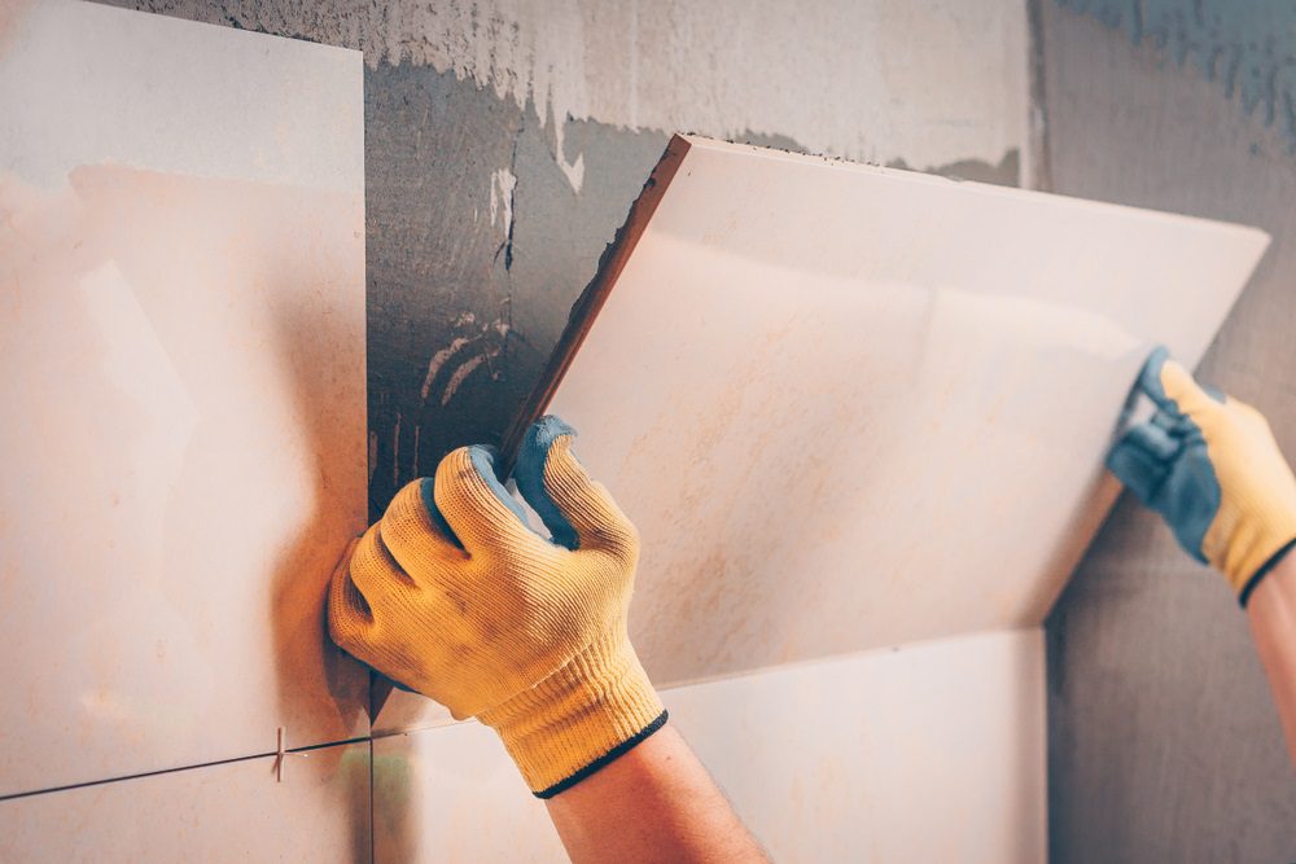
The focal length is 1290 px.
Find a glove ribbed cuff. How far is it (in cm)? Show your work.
Pixel: (578, 716)
Edges: (513, 761), (646, 672)
Size in the image = √((646 - 513)² + (761 - 672)²) = 160 px
Physical size ≈ 7.9 cm
Depth = focal length × physical size / size in the image = 1290 × 7.9 / 160 = 63.7 cm
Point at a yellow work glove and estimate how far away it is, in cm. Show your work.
Pixel: (507, 606)
Edges: (414, 482), (618, 754)
Size in the image = √((618 - 414)² + (754 - 482)²) = 340 px
Physical size ≈ 16.6 cm
Depth = focal length × physical size / size in the image = 1290 × 16.6 / 340 = 63.0 cm
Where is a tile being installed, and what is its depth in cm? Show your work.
Pixel: (865, 397)
Edges: (600, 479), (1264, 246)
Size in the image = √((1264 - 600)² + (479 - 246)²) = 704 px
Physical size ≈ 41.6 cm
Depth = focal length × physical size / size in the image = 1290 × 41.6 / 704 = 76.2 cm
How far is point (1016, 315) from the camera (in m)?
0.770
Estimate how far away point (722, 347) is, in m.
0.666
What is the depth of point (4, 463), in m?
0.569
